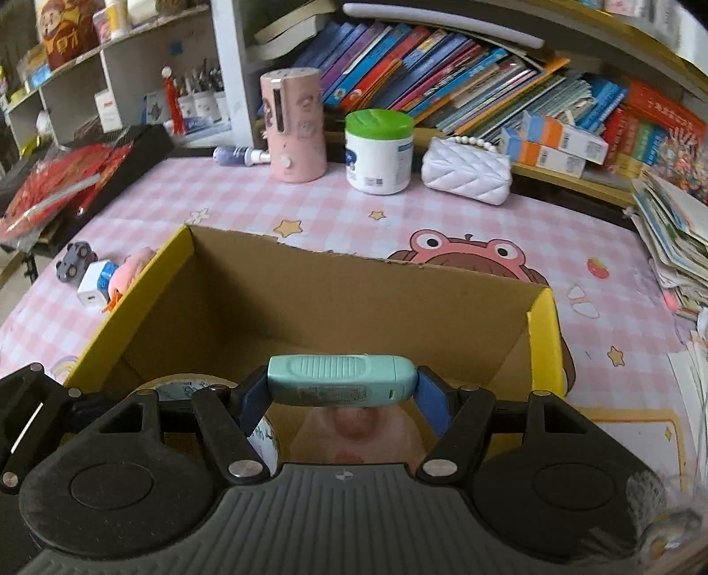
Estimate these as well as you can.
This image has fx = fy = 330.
When you look at this picture and think about how far things are from the camera, which would you say is nearer, the point at (x=185, y=294) or the point at (x=390, y=95)?
Options: the point at (x=390, y=95) | the point at (x=185, y=294)
Answer: the point at (x=185, y=294)
Is it the case that the point at (x=474, y=71) is closer to the camera than the point at (x=473, y=304)?
Options: No | Yes
Answer: No
If you measured straight from the point at (x=473, y=304) to the point at (x=418, y=151) with a ruler, what would you get?
Options: 35.2 centimetres | 22.4 centimetres
Answer: 35.2 centimetres
How far off is the point at (x=531, y=67) from whoever took this picture?
Options: 37.1 centimetres | 7.8 centimetres | 17.0 centimetres
Answer: 37.1 centimetres
Guess how far the point at (x=418, y=151) is from the lens.
Options: 86.9 centimetres | 164.0 centimetres | 46.1 centimetres
Answer: 46.1 centimetres
What's the length of the vector from the point at (x=185, y=294) to the point at (x=490, y=224)?
Options: 71.5 centimetres | 19.4 centimetres | 37.3 centimetres
Answer: 37.3 centimetres
Along the viewing direction, how far away is the point at (x=490, y=224)?
Options: 23.2 centimetres | 40.4 centimetres
Answer: 40.4 centimetres
what is distance between the point at (x=390, y=95) and the point at (x=474, y=71)
Options: 15.1 centimetres | 28.7 centimetres | 4.2 centimetres | 7.9 centimetres
Answer: 15.1 centimetres
